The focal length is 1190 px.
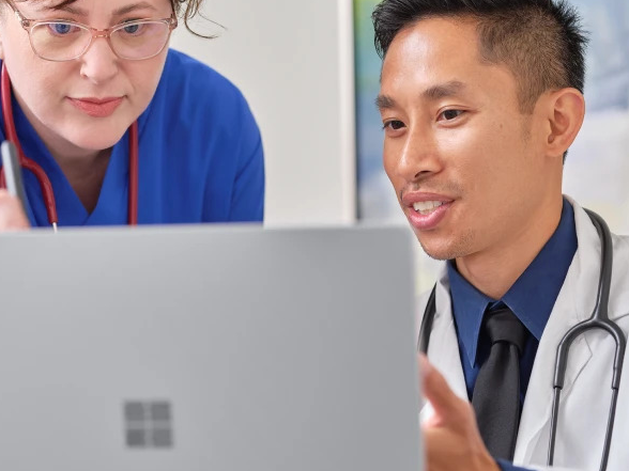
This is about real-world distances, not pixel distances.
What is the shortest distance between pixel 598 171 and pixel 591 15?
329 millimetres

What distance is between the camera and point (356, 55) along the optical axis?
9.02 ft

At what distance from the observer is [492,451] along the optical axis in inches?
55.5

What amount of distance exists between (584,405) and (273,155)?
158 cm

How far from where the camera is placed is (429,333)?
160 centimetres

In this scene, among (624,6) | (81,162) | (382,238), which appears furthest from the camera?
(624,6)

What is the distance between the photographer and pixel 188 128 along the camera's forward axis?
1.59 m

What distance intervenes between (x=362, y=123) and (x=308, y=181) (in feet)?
0.66

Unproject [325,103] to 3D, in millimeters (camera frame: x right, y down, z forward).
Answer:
(26, -313, 2816)

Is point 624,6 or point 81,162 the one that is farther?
point 624,6

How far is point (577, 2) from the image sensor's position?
2542 mm

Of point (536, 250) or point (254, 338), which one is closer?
point (254, 338)

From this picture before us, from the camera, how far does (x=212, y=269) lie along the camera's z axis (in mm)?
738

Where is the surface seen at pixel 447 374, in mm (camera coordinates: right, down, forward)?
(170, 177, 1523)

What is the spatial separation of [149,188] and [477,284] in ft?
1.50

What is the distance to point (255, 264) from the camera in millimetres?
735

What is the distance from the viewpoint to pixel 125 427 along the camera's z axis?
75cm

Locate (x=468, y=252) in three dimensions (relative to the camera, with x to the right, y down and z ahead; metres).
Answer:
(0.20, 0.02, 1.59)

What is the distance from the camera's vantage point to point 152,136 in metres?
1.55

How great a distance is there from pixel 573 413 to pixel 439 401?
1.98ft

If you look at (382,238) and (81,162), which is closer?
(382,238)

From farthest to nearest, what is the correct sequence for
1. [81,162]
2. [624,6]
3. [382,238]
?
1. [624,6]
2. [81,162]
3. [382,238]

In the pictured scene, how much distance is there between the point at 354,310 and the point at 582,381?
745 millimetres
